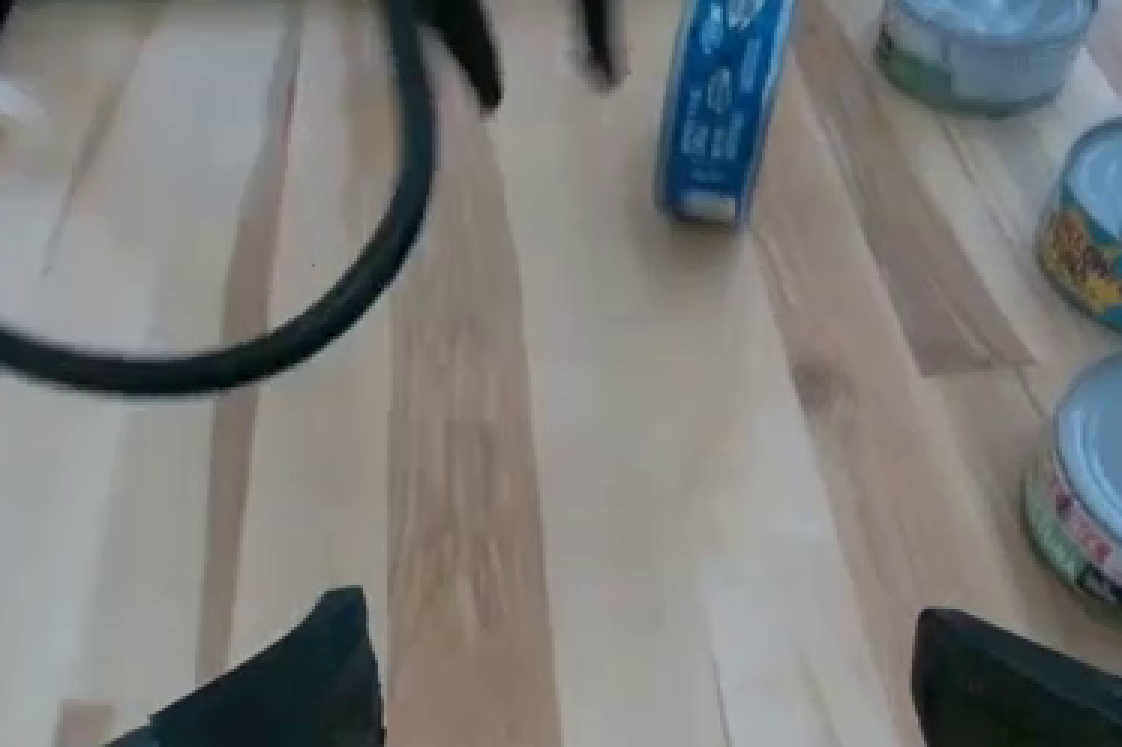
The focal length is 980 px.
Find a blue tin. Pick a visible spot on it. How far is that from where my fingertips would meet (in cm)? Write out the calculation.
Where the fingertips would meet: at (663, 644), depth ≈ 10.9 cm
Blue tin: at (727, 88), depth ≈ 32.5 cm
Ahead = object depth - fingertip depth = 32.5 - 10.9 = 21.6 cm
Right of the fingertips ≈ 4.2 cm
Down from the fingertips ≈ -14.9 cm
Total distance = sqrt(ahead^2 + right^2 + down^2) = sqrt(21.6^2 + 4.2^2 + (-14.9)^2) = 26.6 cm
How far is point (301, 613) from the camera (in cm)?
28.1
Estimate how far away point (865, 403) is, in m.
0.32
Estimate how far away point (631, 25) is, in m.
0.46
